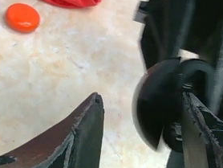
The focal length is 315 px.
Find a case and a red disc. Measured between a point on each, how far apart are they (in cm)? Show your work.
Case: at (162, 104), depth ~ 15.3 cm
Red disc: at (22, 17), depth ~ 45.4 cm
Difference in the image plane ~ 20.0 cm
Depth difference = 45.4 - 15.3 = 30.1 cm
Total distance = sqrt(difference in the image plane**2 + depth difference**2) = sqrt(20.0**2 + 30.1**2) = 36.1 cm
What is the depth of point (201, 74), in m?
0.160
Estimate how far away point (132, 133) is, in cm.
44.7
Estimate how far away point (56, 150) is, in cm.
8.2
